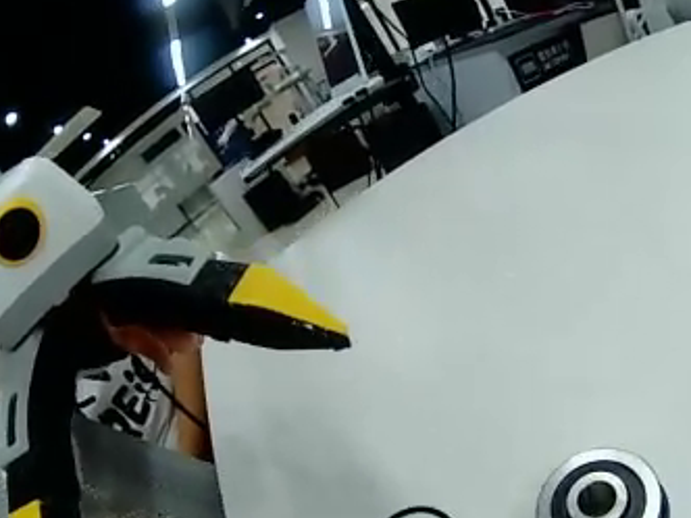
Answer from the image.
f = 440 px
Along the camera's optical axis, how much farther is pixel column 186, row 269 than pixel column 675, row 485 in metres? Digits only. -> 0.08
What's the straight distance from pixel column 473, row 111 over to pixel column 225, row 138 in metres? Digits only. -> 2.13
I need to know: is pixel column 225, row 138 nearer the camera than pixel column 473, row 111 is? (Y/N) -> N
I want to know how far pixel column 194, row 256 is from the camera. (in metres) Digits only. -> 0.19
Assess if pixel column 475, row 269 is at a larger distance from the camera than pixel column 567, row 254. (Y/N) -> Y
